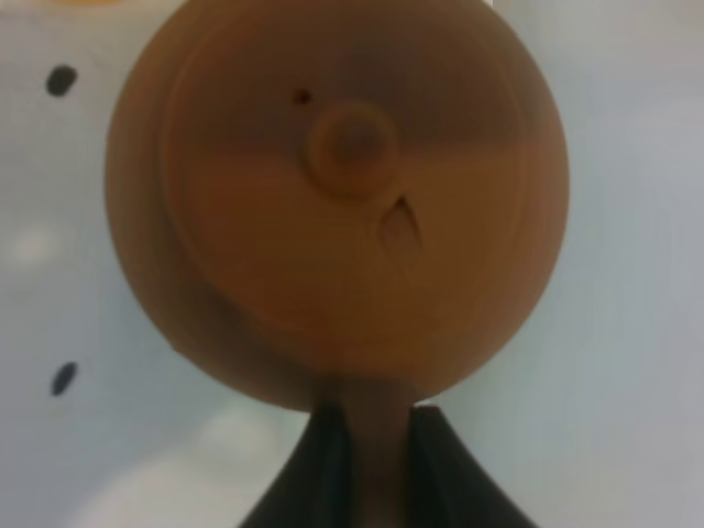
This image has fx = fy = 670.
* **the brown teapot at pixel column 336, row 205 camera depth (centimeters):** 14.1
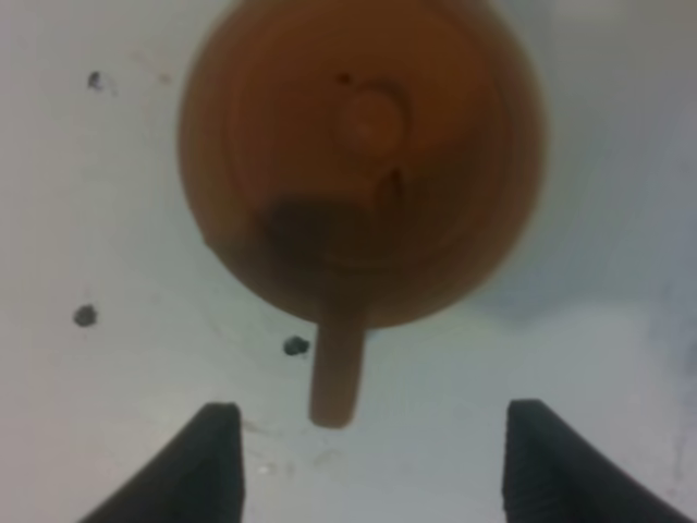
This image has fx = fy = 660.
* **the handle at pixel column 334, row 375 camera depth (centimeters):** 20.8
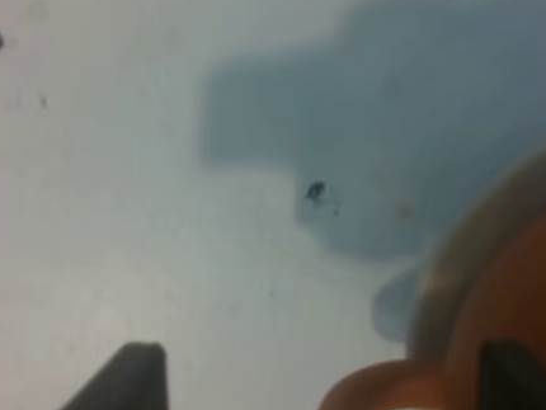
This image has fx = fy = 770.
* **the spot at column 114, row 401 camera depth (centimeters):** 9.7
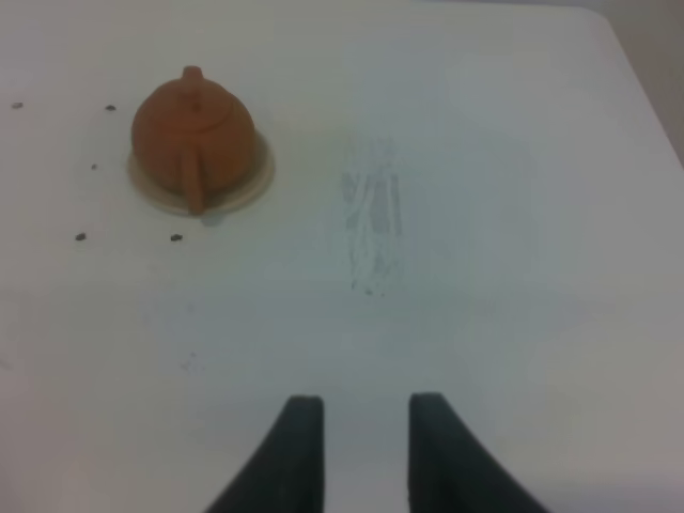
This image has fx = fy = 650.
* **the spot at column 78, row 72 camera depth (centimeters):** 55.8
